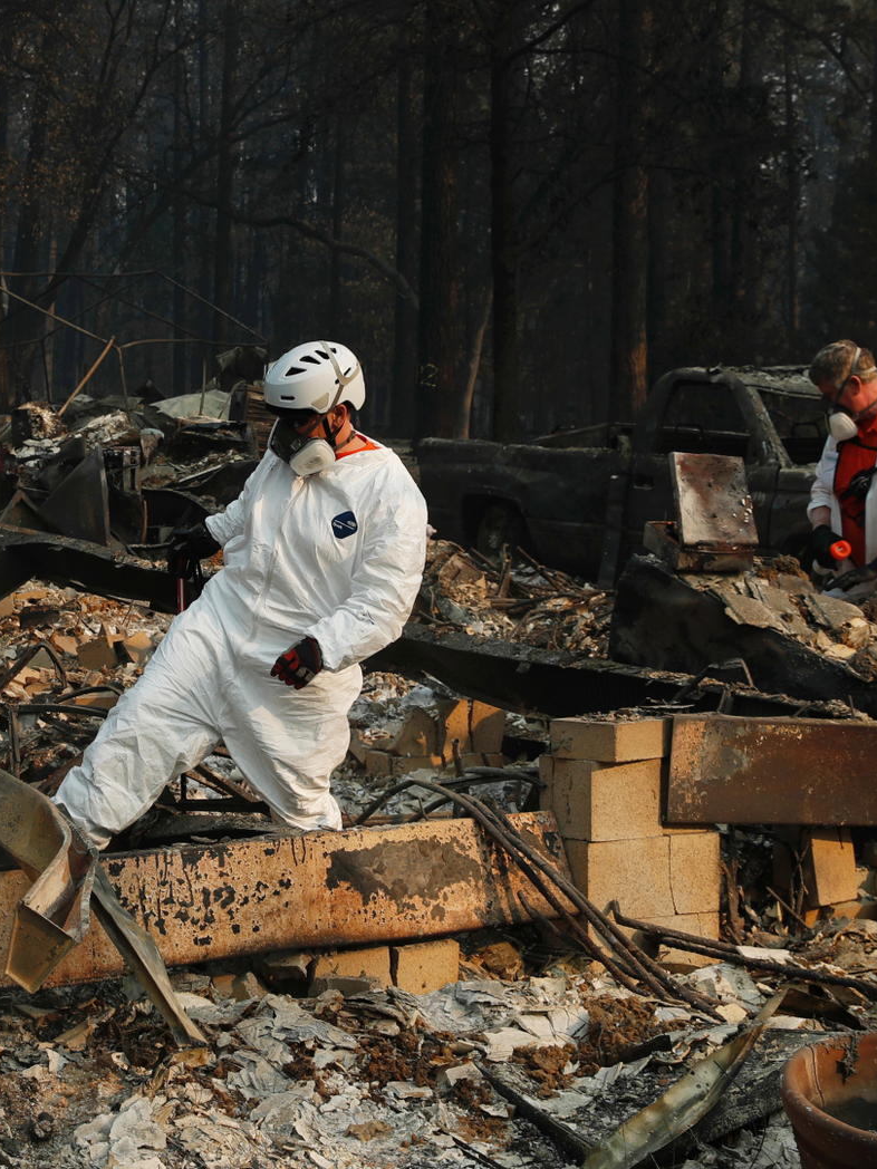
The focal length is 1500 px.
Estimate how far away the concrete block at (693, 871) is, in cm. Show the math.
Edge pixels: (689, 831), (696, 913)
Physical span ≈ 25.7 cm
Apparent span = √((696 - 689)² + (913 - 831)²) = 82 px
Depth = focal length · physical span / apparent span = 1500 · 25.7 / 82 = 470.1 cm
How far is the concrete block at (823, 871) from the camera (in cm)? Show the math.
Edge pixels: (772, 878), (864, 878)
Physical span ≈ 30.2 cm
Apparent span = 864 - 772 = 92 px
Depth = focal length · physical span / apparent span = 1500 · 30.2 / 92 = 492.4 cm
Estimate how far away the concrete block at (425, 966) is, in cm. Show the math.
Edge pixels: (392, 966), (459, 966)
Physical span ≈ 20.0 cm
Apparent span = 459 - 392 = 67 px
Depth = focal length · physical span / apparent span = 1500 · 20.0 / 67 = 447.8 cm
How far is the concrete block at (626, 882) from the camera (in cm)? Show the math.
Edge pixels: (572, 875), (670, 875)
Physical span ≈ 30.2 cm
Apparent span = 670 - 572 = 98 px
Depth = focal length · physical span / apparent span = 1500 · 30.2 / 98 = 462.2 cm
